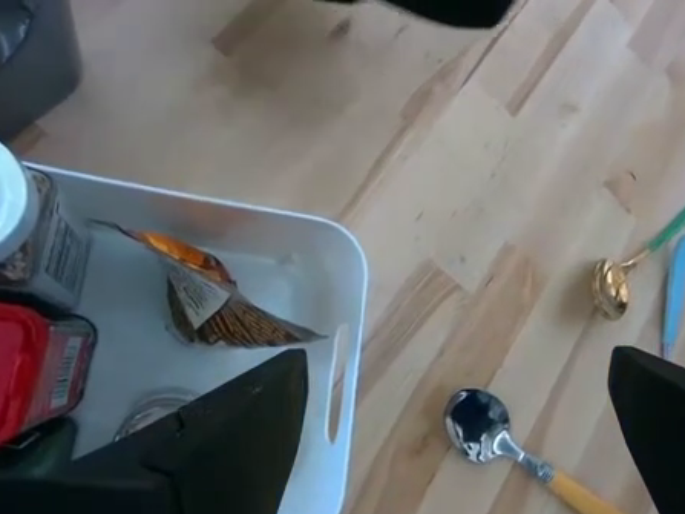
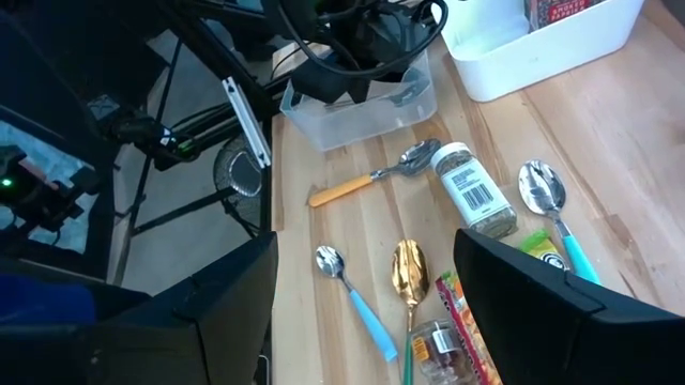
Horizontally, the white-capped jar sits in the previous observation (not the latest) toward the left.
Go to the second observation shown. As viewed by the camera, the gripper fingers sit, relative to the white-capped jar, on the left.
